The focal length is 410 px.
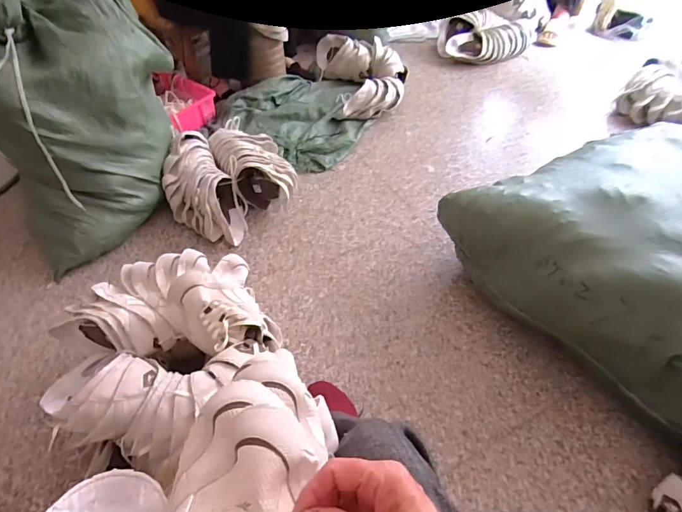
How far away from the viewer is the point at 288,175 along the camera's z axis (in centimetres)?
126.3

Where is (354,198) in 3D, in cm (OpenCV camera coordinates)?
(4.1, -19.1, 137.1)

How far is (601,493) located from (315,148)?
1260mm

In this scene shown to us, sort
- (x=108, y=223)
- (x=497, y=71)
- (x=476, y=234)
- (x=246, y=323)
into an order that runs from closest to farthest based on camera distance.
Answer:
(x=246, y=323), (x=476, y=234), (x=108, y=223), (x=497, y=71)

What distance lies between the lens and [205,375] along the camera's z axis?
0.708 m

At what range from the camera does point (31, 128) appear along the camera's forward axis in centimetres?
89.9

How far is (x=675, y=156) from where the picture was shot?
103.4 cm

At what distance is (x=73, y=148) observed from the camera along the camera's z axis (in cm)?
97.9

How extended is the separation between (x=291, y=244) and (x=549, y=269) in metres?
0.680

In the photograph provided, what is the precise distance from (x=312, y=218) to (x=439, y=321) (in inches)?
19.81

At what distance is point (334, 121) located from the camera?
164.0cm

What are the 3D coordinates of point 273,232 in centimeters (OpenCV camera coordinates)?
(-20.7, -7.3, 126.0)

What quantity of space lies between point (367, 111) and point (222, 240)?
803 mm

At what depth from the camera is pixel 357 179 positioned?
143.7cm

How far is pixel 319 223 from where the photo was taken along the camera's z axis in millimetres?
1283

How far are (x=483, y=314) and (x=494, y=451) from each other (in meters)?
0.340

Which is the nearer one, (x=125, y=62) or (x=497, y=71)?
(x=125, y=62)

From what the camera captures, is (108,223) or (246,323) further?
(108,223)

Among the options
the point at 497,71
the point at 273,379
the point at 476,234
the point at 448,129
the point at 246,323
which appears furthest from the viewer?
the point at 497,71

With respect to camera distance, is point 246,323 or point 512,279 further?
point 512,279

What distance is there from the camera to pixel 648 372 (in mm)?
828

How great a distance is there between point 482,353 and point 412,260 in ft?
1.043

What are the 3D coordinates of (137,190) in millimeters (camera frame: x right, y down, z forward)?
(-587, -188, 1167)
